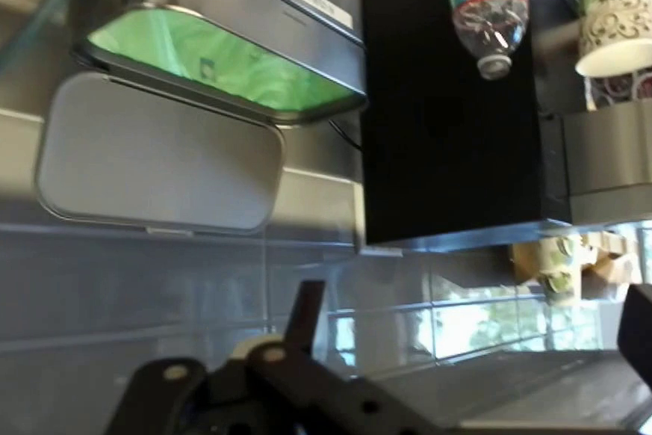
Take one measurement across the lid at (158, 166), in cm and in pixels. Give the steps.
Physical span ≈ 11.0 cm
Endpoints: (146, 227), (173, 99)
Apparent span = √((173 - 146)² + (227 - 99)²) = 131 px
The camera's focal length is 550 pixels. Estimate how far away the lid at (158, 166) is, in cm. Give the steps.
Distance = focal length × physical span / apparent span = 550 × 11.0 / 131 = 46.2 cm
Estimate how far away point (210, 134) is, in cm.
49.9
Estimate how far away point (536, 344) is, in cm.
148.3
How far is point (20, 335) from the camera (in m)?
0.488
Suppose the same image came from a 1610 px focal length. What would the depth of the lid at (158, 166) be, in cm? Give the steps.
Distance = focal length × physical span / apparent span = 1610 × 11.0 / 131 = 135.2 cm
